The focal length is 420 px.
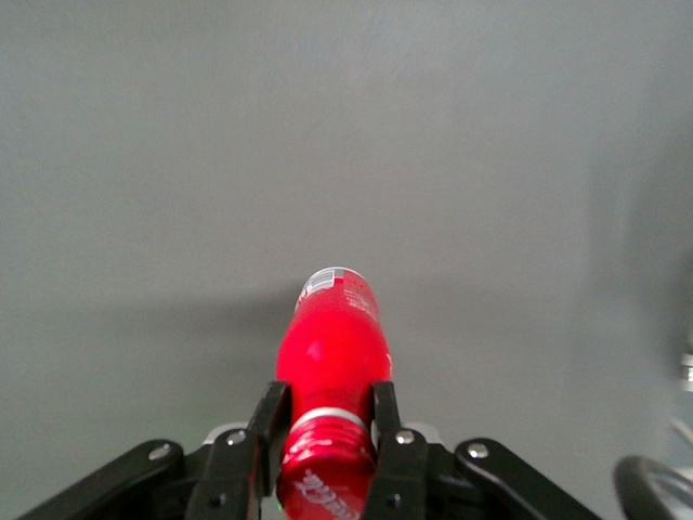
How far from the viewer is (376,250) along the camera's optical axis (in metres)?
0.347

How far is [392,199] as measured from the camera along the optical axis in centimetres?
33.8

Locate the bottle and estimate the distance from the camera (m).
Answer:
(330,351), 0.146 m

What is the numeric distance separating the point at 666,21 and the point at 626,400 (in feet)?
1.076

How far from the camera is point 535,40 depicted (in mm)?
313

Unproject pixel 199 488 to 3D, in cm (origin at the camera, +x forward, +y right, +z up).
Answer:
(8.3, -3.0, -4.6)

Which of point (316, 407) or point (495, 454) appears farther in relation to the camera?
point (316, 407)

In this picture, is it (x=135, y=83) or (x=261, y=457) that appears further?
(x=135, y=83)

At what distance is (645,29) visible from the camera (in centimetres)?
31.5

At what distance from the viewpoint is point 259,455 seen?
11.1cm

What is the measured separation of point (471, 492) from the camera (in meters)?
0.095

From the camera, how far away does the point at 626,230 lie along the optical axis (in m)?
0.356

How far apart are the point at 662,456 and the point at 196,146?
52.1 centimetres

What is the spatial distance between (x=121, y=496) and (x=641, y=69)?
41.3 cm

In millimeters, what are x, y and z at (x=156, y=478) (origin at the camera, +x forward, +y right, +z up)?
(97, -46, -51)

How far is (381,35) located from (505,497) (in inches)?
11.99

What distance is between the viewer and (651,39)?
0.317 meters

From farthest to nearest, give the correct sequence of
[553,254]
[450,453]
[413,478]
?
[553,254]
[450,453]
[413,478]
